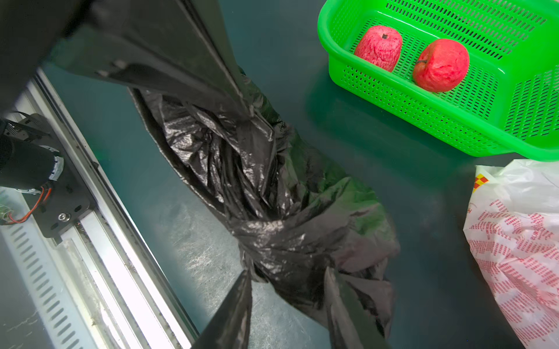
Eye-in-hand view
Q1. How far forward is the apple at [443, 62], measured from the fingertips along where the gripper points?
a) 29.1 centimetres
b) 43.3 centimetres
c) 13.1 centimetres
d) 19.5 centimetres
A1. a

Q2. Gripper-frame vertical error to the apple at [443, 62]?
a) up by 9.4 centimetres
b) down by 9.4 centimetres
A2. a

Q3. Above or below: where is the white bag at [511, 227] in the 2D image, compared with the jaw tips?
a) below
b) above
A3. b

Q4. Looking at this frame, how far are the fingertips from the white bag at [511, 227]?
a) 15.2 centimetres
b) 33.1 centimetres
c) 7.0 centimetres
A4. b

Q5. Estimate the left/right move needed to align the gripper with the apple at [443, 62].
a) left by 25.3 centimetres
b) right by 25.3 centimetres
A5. b

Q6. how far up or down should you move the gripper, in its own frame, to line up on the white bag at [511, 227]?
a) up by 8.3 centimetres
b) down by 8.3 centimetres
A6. b

